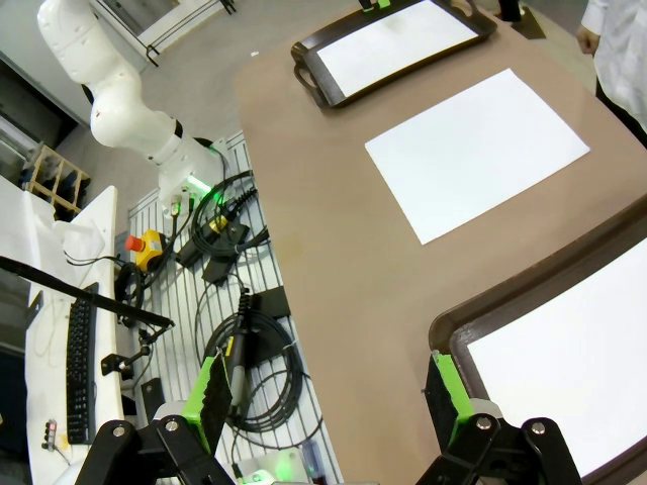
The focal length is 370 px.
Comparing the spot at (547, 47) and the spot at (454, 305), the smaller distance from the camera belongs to the spot at (454, 305).
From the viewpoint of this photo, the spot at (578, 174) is 417 millimeters away.
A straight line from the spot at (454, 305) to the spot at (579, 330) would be 162 millimeters long.
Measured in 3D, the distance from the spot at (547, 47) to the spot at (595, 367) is 1894 millimeters.
